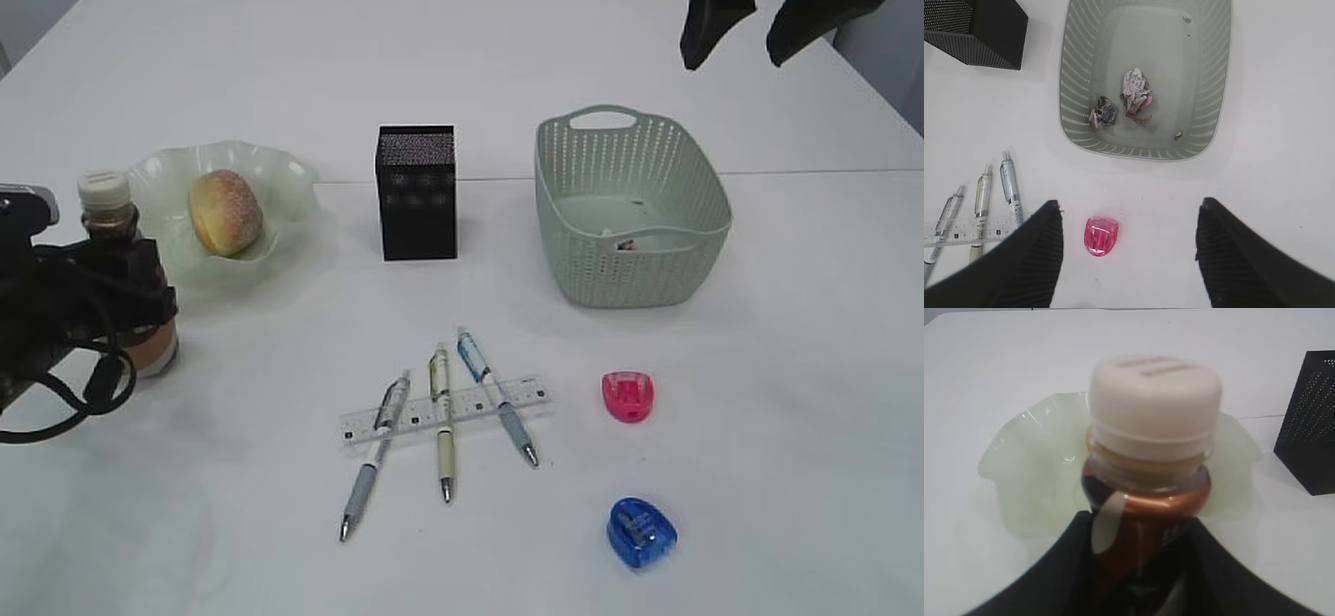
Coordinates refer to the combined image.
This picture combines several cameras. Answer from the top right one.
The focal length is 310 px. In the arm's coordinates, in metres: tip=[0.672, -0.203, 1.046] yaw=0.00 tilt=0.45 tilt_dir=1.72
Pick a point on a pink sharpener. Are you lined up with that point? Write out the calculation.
Pink sharpener: pixel (1100, 235)
Where the gripper would land: (1139, 168)
Offset right in the picture ≈ -0.045 m
Offset up in the picture ≈ -0.076 m
Picture right, in the arm's axes = (cos(yaw), sin(yaw)) = (cos(0.00), sin(0.00)) = (1.000, 0.000)
Picture up, in the arm's axes = (-sin(yaw), cos(yaw)) = (0.000, 1.000)
Move = offset right × picture right + offset up × picture up = -0.045 × (1.000, 0.000) + (-0.076) × (0.000, 1.000) = (-0.045, -0.076) m
Target = tip + move = (0.672, -0.203) + (-0.045, -0.076) = (0.627, -0.279) m
Distance to move = √((-0.045)² + (-0.076)²) = 0.088 m
Lined up (within 0.02 m)? 0.088 ≥ 0.02, so no
